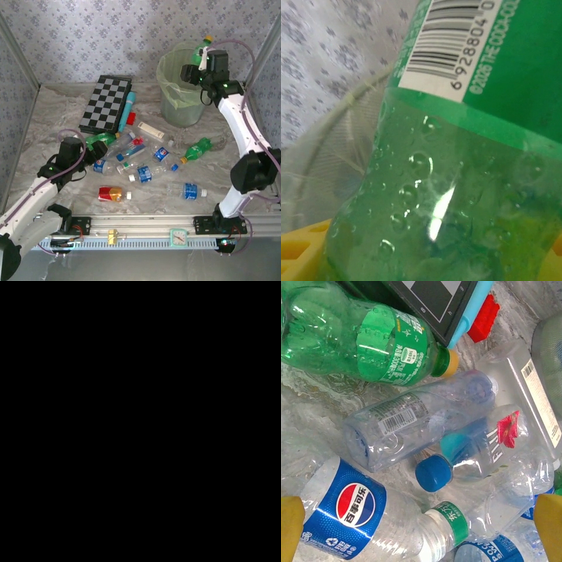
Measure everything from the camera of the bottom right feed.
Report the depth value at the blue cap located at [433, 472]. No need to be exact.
About 20 centimetres
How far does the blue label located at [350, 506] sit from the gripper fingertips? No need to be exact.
About 6 centimetres
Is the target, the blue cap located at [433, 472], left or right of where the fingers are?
Right
